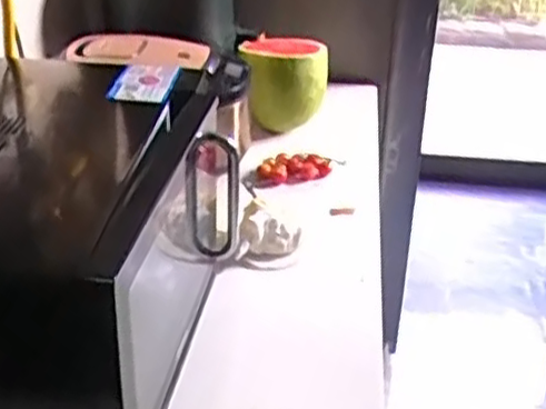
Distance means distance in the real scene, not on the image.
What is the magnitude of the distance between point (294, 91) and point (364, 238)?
34.6 centimetres

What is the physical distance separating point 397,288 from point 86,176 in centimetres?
79.6

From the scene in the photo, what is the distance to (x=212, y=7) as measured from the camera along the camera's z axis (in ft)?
4.559

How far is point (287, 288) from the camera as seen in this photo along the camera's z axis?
1.043 m

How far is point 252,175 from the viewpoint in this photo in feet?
4.141

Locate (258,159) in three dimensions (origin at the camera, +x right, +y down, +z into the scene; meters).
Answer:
(-0.025, -0.078, 1.331)

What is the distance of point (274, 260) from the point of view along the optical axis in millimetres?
1057

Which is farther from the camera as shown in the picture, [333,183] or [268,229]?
[333,183]

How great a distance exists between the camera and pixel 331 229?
3.806 ft

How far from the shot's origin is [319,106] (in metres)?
1.358

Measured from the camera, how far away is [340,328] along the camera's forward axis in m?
1.001

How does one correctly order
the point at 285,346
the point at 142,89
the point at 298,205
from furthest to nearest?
the point at 298,205, the point at 285,346, the point at 142,89

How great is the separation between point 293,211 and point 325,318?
19.0cm

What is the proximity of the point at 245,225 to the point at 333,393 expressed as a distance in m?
0.260

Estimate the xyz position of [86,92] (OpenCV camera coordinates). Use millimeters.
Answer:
(-339, -203, 1393)

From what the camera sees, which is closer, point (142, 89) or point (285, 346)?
point (142, 89)

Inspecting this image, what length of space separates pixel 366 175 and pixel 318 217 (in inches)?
6.25

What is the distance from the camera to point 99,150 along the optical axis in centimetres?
148.6

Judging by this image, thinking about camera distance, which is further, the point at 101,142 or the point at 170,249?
the point at 101,142

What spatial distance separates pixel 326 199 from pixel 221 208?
31.6 centimetres

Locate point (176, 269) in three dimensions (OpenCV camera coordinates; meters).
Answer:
(-0.130, 0.088, 1.034)

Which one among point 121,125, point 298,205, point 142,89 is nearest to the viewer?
point 142,89

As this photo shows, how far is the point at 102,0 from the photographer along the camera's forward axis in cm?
161.2
